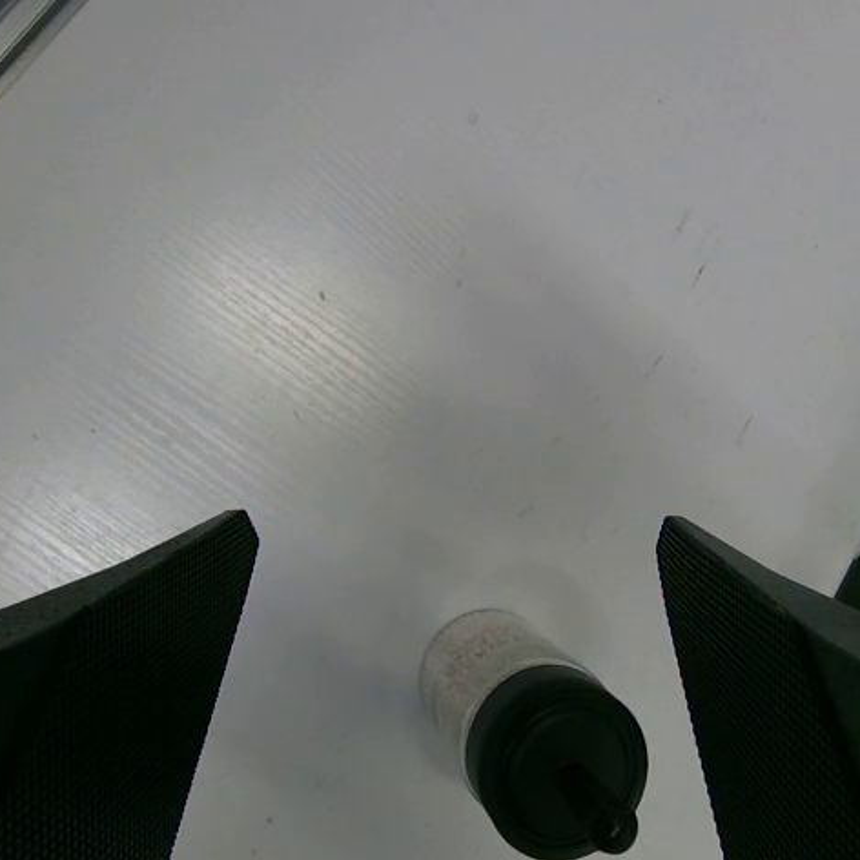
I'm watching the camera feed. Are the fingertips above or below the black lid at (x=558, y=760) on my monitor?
above
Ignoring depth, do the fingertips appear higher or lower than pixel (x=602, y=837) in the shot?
higher
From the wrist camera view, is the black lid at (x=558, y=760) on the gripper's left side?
no
